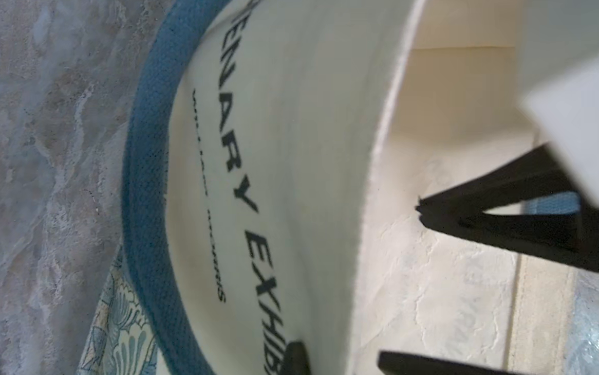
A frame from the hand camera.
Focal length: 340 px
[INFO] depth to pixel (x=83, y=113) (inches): 12.1
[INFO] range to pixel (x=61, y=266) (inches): 11.5
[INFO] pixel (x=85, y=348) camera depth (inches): 11.4
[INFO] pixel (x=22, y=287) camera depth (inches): 11.4
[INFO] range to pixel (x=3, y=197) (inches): 11.6
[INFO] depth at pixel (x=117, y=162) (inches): 12.0
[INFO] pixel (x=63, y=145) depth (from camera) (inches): 11.9
